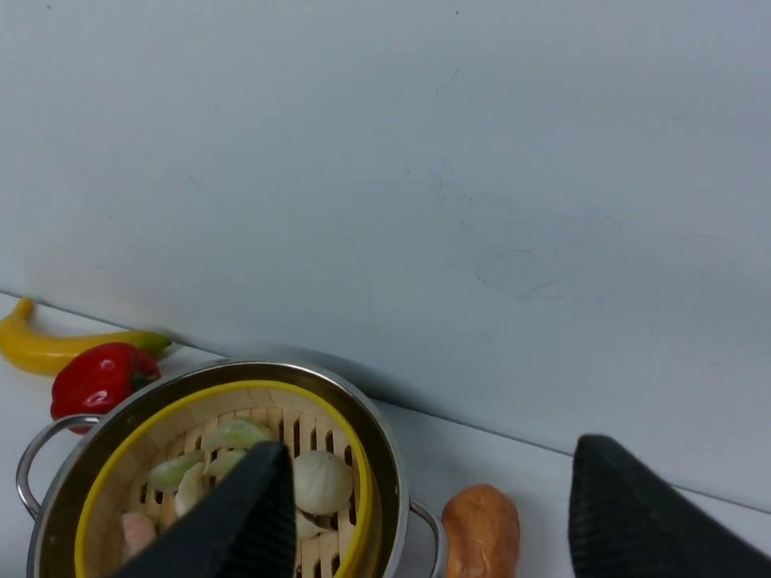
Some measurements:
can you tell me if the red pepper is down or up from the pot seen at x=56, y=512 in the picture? Up.
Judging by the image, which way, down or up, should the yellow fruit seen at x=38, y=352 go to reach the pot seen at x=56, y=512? Down.
